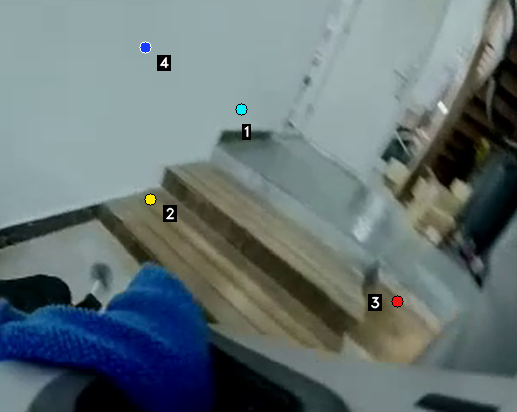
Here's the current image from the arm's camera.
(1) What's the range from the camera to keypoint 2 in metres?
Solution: 1.047 m
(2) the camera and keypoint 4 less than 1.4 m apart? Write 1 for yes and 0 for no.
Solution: 1
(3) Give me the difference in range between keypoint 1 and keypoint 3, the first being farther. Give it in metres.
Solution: 0.333 m
